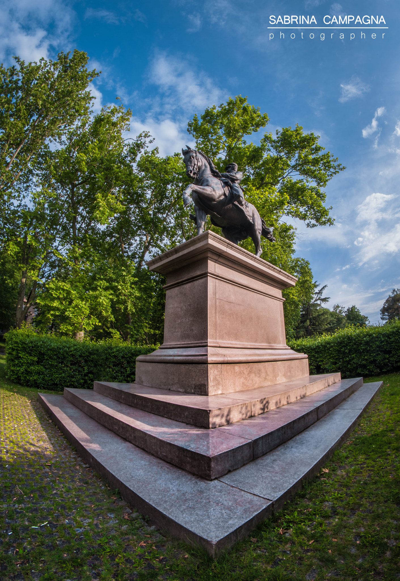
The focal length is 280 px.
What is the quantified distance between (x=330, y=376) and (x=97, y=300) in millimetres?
12779

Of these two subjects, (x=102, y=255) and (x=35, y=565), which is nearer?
(x=35, y=565)

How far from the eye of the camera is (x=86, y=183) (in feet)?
66.8

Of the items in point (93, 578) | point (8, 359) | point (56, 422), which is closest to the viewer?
point (93, 578)

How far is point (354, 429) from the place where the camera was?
438 cm

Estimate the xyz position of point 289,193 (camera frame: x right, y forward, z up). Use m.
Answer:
(6.51, 20.61, 7.12)

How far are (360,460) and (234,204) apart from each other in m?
5.58

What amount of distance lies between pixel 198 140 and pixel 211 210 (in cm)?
1698

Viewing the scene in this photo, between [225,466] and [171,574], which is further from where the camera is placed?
[225,466]

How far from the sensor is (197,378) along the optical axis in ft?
15.4

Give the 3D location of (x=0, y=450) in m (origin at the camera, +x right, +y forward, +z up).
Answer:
(-2.87, 4.04, -2.29)

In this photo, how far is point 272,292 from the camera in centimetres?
779

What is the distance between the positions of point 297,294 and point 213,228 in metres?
11.3

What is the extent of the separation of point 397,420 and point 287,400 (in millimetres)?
1683

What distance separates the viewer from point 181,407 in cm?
375

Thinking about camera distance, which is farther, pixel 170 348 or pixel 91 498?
pixel 170 348

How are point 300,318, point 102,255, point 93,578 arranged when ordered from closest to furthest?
point 93,578
point 102,255
point 300,318

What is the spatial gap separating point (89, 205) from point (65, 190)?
2.47 metres

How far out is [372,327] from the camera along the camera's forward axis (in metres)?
13.9

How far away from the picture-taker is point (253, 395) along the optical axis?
4.54 m

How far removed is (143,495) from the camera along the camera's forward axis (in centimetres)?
247

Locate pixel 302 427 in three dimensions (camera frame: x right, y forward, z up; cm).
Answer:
(142, 393, -190)

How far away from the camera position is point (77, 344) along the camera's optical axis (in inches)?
472
